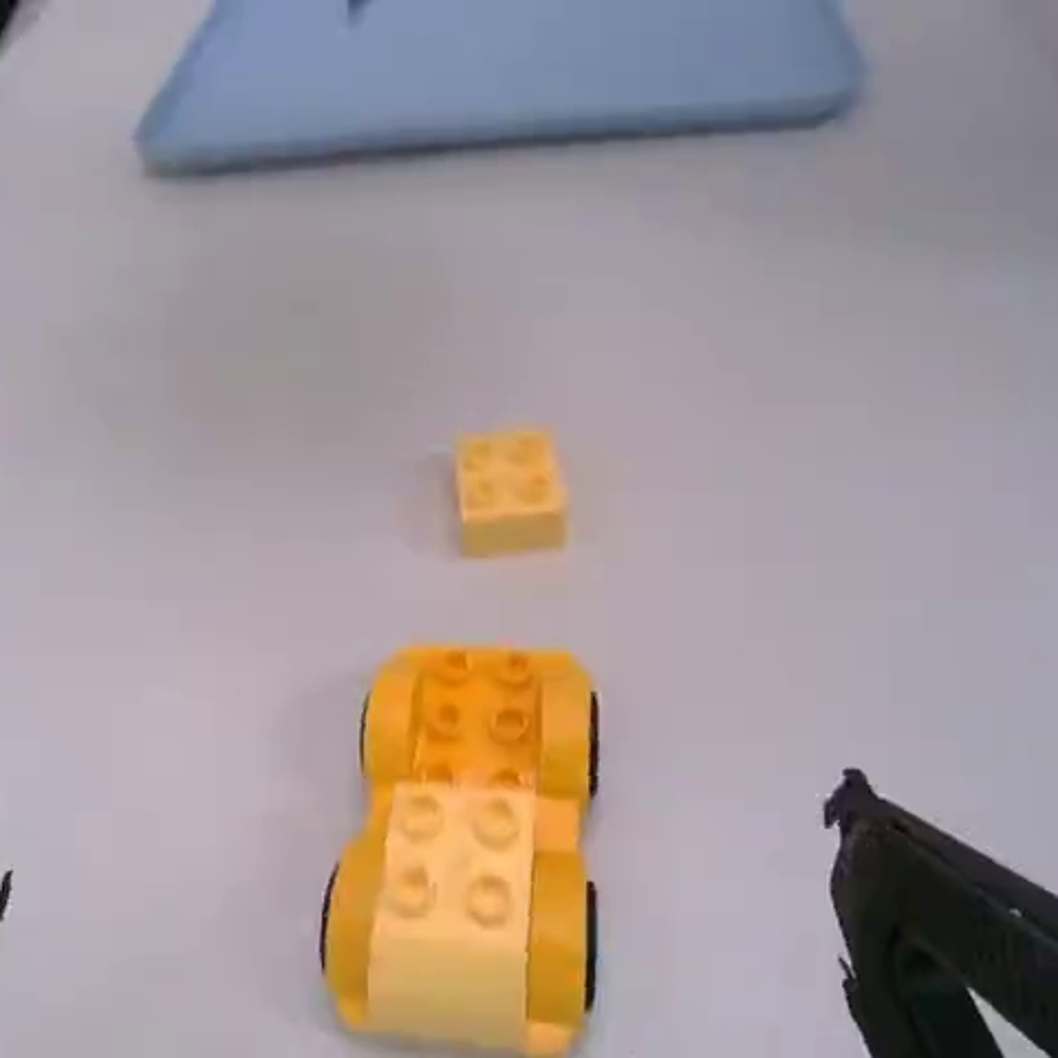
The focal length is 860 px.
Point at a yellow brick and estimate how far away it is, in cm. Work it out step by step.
Pixel: (512, 497)
Endpoints: (459, 497), (562, 487)
Size in pixels = sqrt((562 - 459)^2 + (497 - 487)^2) = 103 px
True size ≈ 3.2 cm
Distance from the camera = focal length * true size / size in pixels = 860 * 3.2 / 103 = 26.7 cm
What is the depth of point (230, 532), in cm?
30.0
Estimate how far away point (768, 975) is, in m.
0.195
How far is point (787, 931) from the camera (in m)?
0.200
